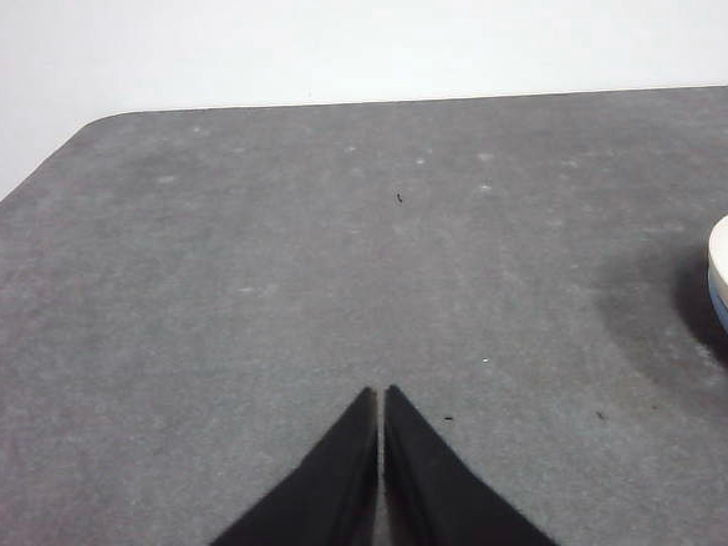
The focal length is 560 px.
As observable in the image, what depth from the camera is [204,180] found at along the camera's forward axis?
51.8cm

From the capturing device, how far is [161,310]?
1.162 ft

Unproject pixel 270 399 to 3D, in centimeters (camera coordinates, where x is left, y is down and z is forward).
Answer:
(4.7, 6.4, 28.8)

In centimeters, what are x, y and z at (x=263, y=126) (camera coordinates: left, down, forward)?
(11.3, -16.5, 63.8)

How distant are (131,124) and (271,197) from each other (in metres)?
0.273

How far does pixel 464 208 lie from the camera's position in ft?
1.501

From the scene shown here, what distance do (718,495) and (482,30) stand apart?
571 millimetres

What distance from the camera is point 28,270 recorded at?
1.309ft

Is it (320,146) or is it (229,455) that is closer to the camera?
(229,455)

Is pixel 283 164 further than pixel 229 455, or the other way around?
pixel 283 164

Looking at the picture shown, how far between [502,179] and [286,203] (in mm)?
192

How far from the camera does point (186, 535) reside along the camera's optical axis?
9.02 inches

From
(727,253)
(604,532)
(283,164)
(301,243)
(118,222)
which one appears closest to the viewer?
(604,532)

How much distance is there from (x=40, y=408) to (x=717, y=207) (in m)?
0.484

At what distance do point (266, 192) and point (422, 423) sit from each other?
0.414 meters

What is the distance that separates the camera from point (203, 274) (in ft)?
1.269

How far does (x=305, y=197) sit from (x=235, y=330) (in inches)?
7.08

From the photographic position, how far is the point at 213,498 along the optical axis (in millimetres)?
242

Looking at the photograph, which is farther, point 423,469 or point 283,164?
point 283,164

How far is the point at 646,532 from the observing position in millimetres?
221

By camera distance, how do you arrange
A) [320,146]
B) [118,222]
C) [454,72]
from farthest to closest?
1. [454,72]
2. [320,146]
3. [118,222]

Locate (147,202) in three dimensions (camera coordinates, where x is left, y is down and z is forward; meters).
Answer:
(0.182, -0.060, 0.484)

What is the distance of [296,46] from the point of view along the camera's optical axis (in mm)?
660
